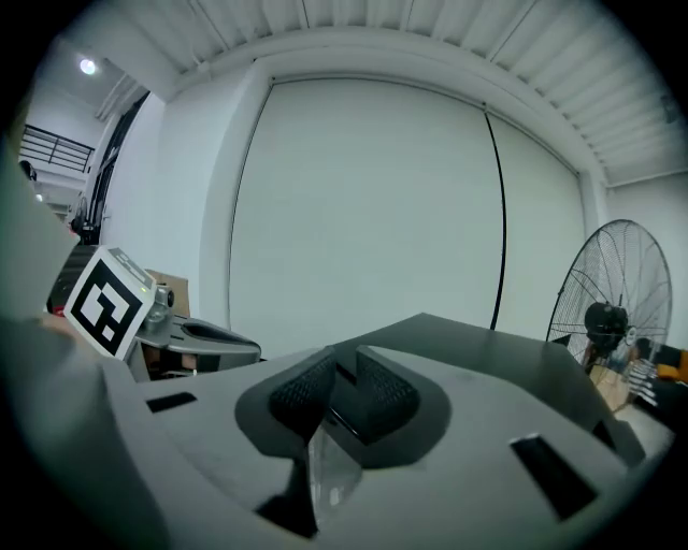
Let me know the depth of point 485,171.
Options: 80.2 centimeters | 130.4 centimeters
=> 80.2 centimeters
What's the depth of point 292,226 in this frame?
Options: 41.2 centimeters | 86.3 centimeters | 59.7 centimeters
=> 86.3 centimeters
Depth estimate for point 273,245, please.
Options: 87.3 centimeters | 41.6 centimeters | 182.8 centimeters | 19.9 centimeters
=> 87.3 centimeters
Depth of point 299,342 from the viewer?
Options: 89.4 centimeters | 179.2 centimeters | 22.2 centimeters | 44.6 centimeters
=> 89.4 centimeters
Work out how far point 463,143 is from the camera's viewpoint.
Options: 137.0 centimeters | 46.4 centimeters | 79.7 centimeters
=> 79.7 centimeters
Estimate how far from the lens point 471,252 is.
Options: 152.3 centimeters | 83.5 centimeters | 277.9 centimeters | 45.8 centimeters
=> 83.5 centimeters
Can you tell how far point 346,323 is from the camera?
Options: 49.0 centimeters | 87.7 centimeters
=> 87.7 centimeters
